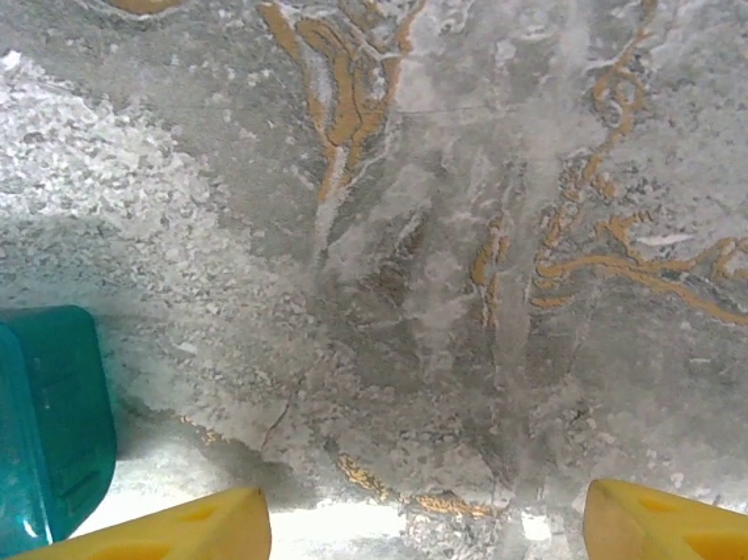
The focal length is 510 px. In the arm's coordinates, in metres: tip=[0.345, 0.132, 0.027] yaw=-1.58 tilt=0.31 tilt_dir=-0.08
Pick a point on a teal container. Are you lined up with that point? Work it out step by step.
Teal container: at (57, 419)
Going straight down, the gripper lands at: (425, 479)
Error right in the image ~ -0.060 m
Error up in the image ~ 0.021 m
Image right, in the arm's axes = (cos(yaw), sin(yaw)) = (cos(-1.58), sin(-1.58)) = (-0.009, -1.000)
Image up, in the arm's axes = (-sin(yaw), cos(yaw)) = (1.000, -0.009)
Move = error right * image right + error up * image up = -0.060 * (-0.009, -1.000) + 0.021 * (1.000, -0.009) = (0.022, 0.060) m
New position = tip + move = (0.345, 0.132) + (0.022, 0.060) = (0.367, 0.192) m
Length of the move = sqrt(0.022**2 + 0.060**2) = 0.064 m
Lined up (within 0.02 m)? 0.064 >= 0.02, so no
